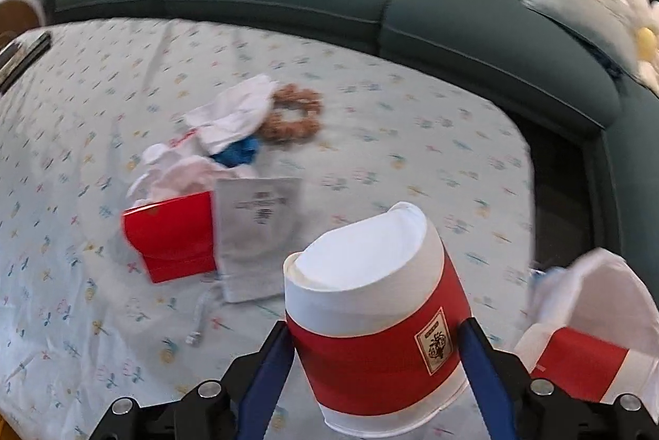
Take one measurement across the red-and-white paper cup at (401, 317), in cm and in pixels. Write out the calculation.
Actual size ≈ 6.5 cm
Endpoints: (300, 359), (463, 292)
Size in pixels = sqrt((463 - 300)^2 + (359 - 292)^2) = 176 px
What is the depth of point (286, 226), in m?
0.26
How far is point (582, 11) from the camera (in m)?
0.64
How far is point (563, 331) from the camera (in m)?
0.17
